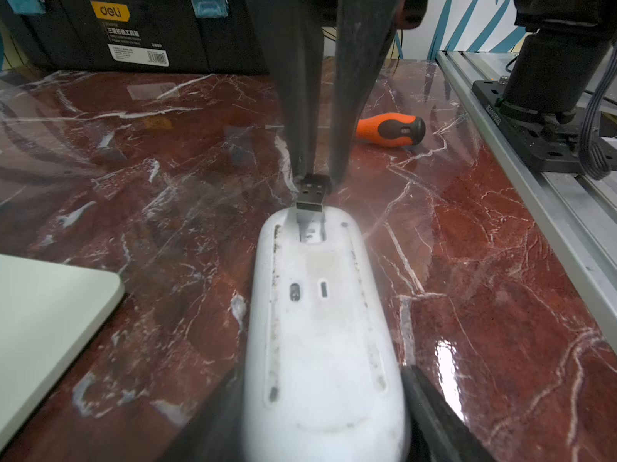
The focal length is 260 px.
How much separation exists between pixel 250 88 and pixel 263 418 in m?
0.379

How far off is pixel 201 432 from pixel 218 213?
0.438 feet

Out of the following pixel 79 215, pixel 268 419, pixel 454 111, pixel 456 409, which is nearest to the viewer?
pixel 268 419

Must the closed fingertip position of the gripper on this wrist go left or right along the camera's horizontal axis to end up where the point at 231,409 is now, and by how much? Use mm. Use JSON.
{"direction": "left", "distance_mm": 28}

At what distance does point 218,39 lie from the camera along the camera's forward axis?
37.7 cm

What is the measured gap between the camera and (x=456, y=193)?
18.7 cm

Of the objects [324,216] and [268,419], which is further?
[324,216]

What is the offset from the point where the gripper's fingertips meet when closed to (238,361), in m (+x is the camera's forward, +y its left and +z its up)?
(0.017, 0.035, -0.002)

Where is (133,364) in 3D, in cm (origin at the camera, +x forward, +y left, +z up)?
(11.4, 7.4, -5.3)

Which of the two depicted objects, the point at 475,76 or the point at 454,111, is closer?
the point at 454,111

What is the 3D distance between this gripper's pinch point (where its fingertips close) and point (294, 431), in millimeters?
26

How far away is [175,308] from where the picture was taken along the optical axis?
13.1 cm

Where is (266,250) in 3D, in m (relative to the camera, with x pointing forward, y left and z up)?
(0.120, 0.019, -0.008)

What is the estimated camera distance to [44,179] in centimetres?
21.8

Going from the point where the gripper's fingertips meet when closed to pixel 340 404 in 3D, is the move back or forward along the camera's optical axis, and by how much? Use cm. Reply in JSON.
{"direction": "back", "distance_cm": 2.0}

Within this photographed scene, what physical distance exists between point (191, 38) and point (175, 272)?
37.8 centimetres

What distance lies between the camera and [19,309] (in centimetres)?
12.5

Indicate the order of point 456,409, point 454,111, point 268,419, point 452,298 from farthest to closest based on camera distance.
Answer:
point 454,111
point 452,298
point 456,409
point 268,419

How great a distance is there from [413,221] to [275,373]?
0.414ft

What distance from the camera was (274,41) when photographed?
0.092 meters

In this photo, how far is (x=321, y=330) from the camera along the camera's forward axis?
0.301 ft

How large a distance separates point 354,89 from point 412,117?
0.493 ft

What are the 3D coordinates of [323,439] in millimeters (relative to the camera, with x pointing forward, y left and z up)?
(70, -4, -53)

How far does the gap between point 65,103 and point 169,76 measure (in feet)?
0.450

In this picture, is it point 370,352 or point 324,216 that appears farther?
point 324,216

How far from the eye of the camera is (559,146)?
207 mm

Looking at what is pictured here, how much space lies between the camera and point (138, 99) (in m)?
0.342
